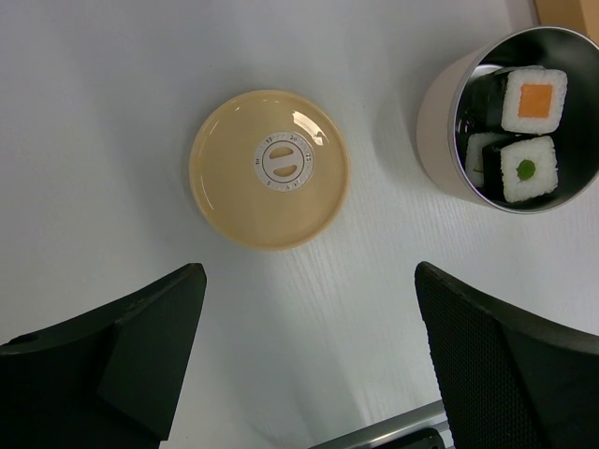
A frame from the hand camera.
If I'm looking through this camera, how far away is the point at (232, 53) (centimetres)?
25.5
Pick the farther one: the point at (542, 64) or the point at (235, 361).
point at (235, 361)
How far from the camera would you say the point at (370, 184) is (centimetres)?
28.6
